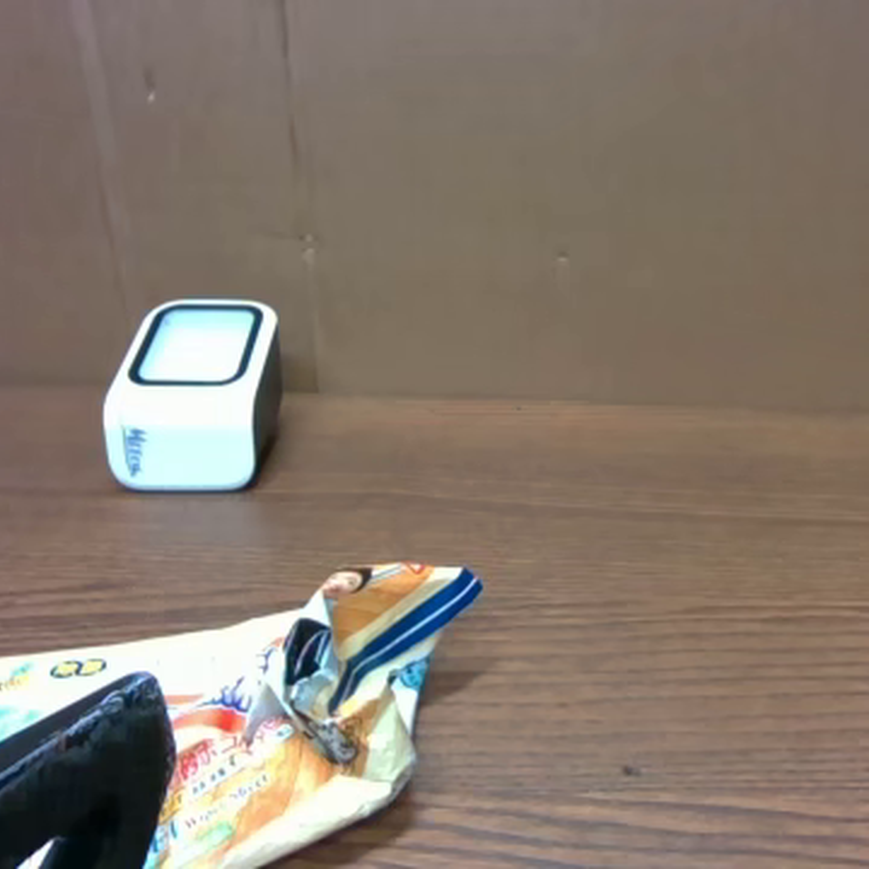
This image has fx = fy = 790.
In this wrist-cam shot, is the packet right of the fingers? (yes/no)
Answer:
No.
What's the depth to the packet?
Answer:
0.274 metres.
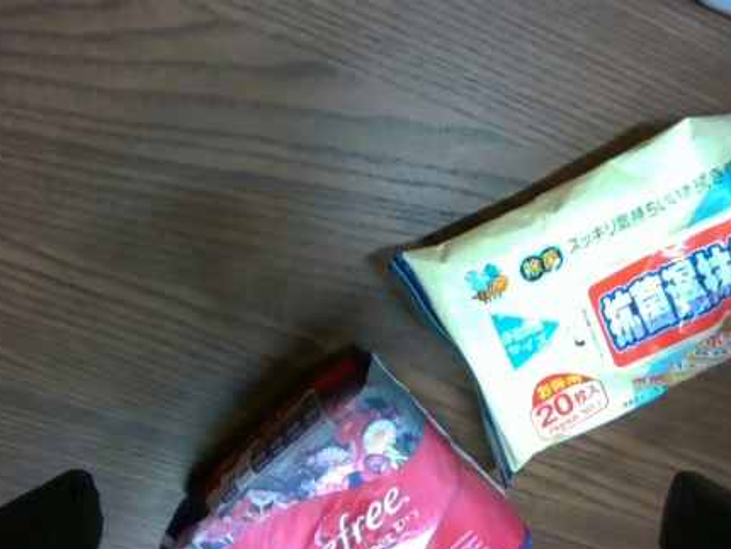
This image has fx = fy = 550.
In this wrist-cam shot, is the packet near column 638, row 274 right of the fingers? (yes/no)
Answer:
Yes.
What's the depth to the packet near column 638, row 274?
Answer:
0.243 metres.
